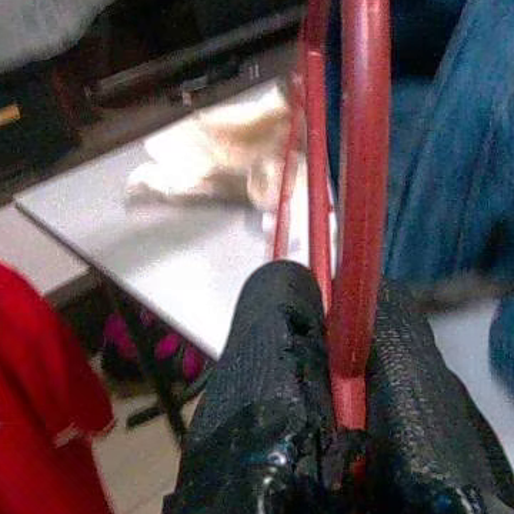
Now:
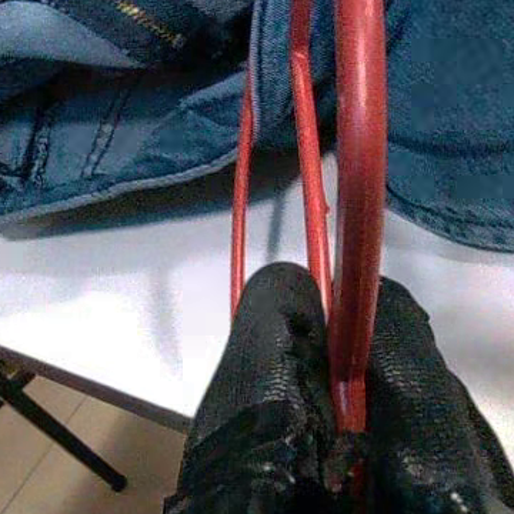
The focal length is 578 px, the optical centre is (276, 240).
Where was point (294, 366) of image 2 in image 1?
on the gripper
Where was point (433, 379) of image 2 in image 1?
on the gripper
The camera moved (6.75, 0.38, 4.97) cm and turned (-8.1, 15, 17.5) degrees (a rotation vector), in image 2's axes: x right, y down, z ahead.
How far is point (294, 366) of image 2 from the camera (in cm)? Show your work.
Match in image 1: it moves with the camera, so can't triangulate
Estimated depth ≈ 6.3 cm
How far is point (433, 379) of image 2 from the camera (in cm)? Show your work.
Match in image 1: it moves with the camera, so can't triangulate
Estimated depth ≈ 6.5 cm
